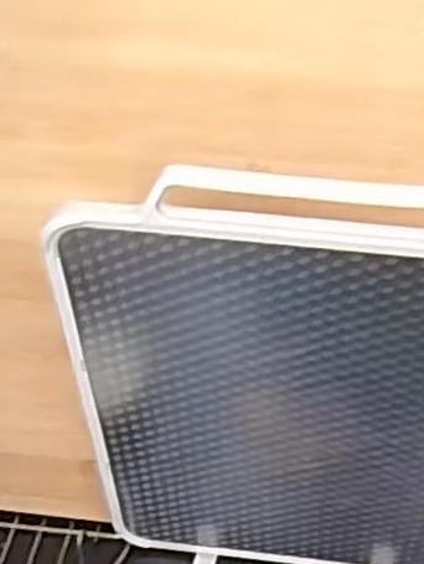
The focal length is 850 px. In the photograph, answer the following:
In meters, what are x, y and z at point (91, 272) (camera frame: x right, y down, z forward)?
(-0.066, -0.005, 0.481)

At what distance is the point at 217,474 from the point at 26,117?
27.8 cm

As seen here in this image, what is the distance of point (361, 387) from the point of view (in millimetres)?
510

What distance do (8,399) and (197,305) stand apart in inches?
9.58

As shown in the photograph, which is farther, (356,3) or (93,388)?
(93,388)

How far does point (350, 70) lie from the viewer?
470mm

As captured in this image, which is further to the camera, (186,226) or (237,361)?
(237,361)

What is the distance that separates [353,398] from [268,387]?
5.3 centimetres

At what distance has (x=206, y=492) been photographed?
25.07 inches

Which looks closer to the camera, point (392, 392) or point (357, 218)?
point (357, 218)

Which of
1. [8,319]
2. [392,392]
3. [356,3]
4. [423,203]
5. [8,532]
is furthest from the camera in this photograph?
[8,532]

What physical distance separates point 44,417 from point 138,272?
24.3cm

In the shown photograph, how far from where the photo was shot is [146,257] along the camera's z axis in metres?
0.47

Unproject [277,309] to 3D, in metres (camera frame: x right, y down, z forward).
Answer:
(0.037, 0.015, 0.477)

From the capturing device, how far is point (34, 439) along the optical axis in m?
0.68

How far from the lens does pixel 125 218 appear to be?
451 millimetres

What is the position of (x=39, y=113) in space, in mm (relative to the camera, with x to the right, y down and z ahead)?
(-103, -101, 527)

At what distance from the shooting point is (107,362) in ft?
1.76

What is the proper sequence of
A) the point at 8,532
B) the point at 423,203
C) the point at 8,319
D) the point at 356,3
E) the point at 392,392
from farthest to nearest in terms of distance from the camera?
the point at 8,532
the point at 8,319
the point at 392,392
the point at 356,3
the point at 423,203

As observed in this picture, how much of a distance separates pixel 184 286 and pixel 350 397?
12.8cm

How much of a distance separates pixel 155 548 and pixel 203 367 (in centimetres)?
24.2

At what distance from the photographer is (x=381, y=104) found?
18.81 inches

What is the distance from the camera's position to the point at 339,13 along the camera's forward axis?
1.499 ft
